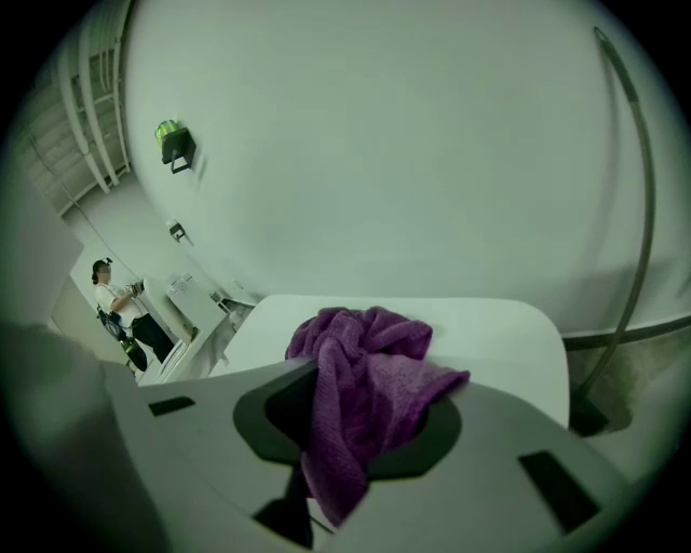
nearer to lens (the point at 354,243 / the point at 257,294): The point at 354,243
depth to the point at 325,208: 370mm
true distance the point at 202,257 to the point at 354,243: 1760mm
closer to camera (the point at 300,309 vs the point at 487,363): The point at 487,363
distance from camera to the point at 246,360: 216mm
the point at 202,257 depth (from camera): 1322mm
